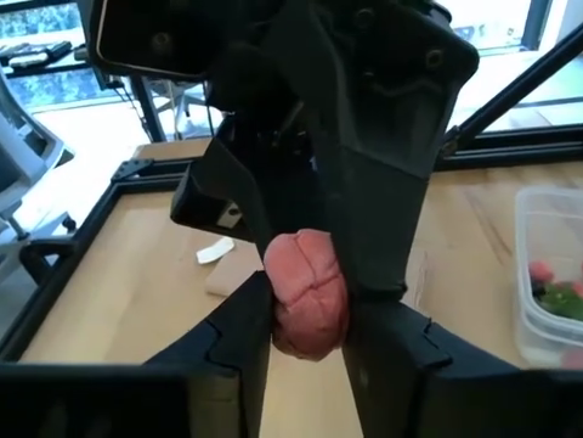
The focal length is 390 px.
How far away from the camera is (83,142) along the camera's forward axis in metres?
2.648

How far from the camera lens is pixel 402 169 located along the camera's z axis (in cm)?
10.6

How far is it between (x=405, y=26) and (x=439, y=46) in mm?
13

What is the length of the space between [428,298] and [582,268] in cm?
16.3

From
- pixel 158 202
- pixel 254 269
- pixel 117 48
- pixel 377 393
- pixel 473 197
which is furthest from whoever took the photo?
pixel 158 202

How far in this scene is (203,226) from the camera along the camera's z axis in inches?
7.87

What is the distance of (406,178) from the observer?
105 millimetres

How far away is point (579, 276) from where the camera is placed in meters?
0.416

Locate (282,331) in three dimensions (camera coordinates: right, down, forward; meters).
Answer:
(-0.002, 0.027, 0.094)

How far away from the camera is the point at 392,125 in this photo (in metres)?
0.112

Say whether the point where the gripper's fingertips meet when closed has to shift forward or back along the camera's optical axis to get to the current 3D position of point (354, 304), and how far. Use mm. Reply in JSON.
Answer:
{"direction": "back", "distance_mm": 20}

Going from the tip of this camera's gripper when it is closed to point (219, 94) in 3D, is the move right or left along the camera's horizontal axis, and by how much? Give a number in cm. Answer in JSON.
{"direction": "left", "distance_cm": 3.4}

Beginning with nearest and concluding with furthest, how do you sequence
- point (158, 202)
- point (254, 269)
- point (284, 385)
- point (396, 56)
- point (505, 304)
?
point (396, 56) < point (284, 385) < point (505, 304) < point (254, 269) < point (158, 202)

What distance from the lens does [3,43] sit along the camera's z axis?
1879 millimetres

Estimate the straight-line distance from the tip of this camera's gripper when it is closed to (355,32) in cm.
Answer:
7.5

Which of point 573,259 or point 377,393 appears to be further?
point 573,259

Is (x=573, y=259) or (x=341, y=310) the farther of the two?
(x=573, y=259)

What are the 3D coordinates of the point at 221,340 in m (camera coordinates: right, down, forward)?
(-0.012, 0.021, 0.067)

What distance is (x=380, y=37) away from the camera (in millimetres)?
115

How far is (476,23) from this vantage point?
2.881 metres

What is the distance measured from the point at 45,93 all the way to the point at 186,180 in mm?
3368

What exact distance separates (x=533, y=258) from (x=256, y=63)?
0.415 m

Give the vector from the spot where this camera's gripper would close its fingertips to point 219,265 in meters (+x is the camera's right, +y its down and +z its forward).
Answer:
(-0.093, 0.037, 0.365)

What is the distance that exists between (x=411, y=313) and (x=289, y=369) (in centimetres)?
31.5

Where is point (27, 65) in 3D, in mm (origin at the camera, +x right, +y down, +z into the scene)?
(-1131, -658, 1615)

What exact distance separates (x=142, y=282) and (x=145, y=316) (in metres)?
0.056

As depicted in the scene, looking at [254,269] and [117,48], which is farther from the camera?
[254,269]
